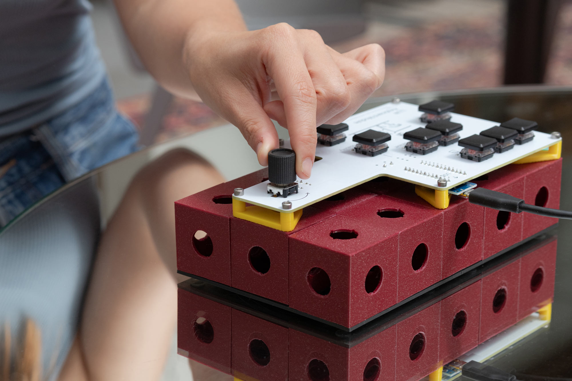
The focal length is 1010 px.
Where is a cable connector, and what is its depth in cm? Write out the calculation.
Position in the image: (494, 200)
Edges: (468, 194), (520, 206)
Size in pixels = √((520 - 468)² + (206 - 194)²) = 53 px
Actual size ≈ 3.1 cm
Depth = focal length · actual size / size in pixels = 1010 · 3.1 / 53 = 59.1 cm
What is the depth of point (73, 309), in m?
0.581
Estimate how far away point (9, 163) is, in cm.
80.8
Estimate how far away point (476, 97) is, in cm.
88.6
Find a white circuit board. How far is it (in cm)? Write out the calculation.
Position in the image: (390, 161)
Edges: (232, 195), (557, 141)
Size in pixels = √((557 - 232)² + (195 - 141)²) = 329 px
Actual size ≈ 20.2 cm
Depth = focal length · actual size / size in pixels = 1010 · 20.2 / 329 = 62.0 cm
